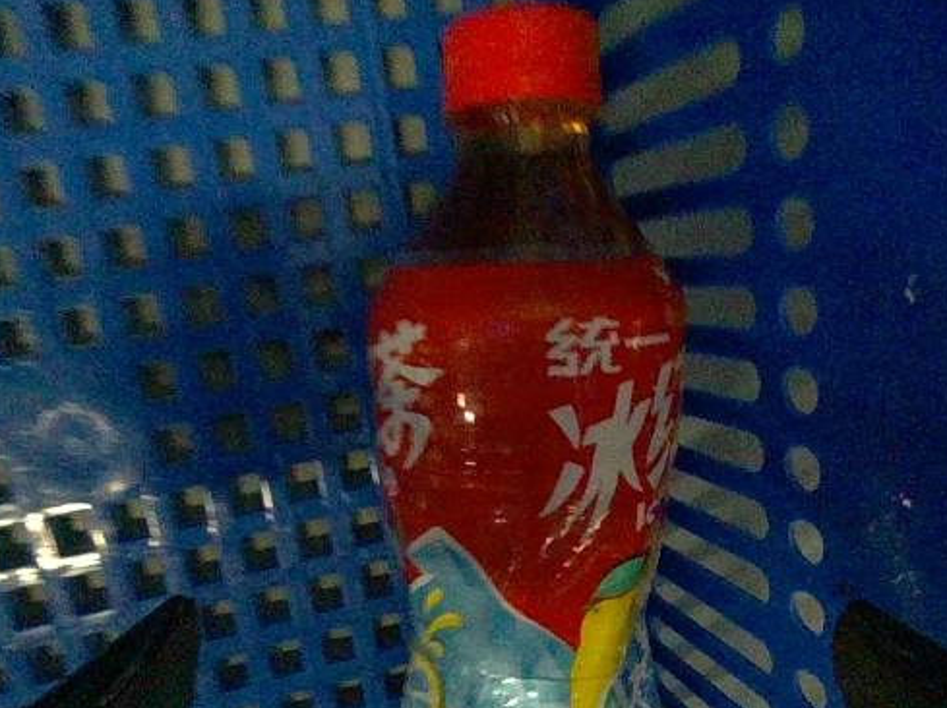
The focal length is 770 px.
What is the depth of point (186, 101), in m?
0.165
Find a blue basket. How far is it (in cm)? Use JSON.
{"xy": [57, 368], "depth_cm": 16.8}
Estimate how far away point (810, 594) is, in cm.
14.4
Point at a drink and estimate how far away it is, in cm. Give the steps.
Position in the image: (527, 465)
Endpoints: (378, 456), (672, 456)
Span in pixels = 672 - 378 = 294 px
True span ~ 5.7 cm
Depth = focal length * true span / span in pixels = 770 * 5.7 / 294 = 14.9 cm
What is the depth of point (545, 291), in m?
0.130
